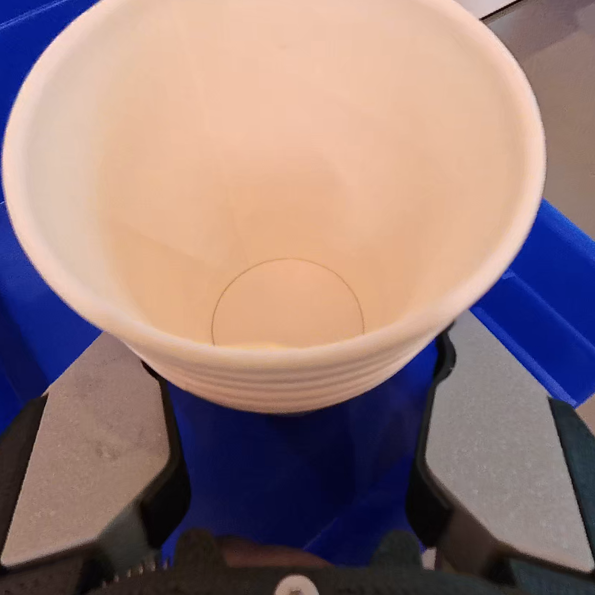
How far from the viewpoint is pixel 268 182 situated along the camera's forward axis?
124 millimetres

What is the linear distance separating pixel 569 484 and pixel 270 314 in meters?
0.10

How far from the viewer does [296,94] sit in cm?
10.6

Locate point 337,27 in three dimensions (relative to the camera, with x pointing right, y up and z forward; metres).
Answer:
(0.009, 0.060, 0.094)

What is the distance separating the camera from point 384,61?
0.09 m

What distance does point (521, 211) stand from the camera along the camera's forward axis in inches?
2.57

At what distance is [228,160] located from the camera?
0.378 feet

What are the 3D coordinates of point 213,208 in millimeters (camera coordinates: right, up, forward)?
(-25, 26, 121)

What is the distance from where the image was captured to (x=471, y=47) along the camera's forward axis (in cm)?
8.1

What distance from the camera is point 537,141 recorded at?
0.07m

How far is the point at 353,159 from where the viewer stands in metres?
0.11

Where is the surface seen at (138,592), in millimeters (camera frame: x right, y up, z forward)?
(-20, -38, 48)

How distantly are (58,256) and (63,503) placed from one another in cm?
4.0

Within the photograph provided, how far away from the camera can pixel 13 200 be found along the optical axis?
0.204 feet
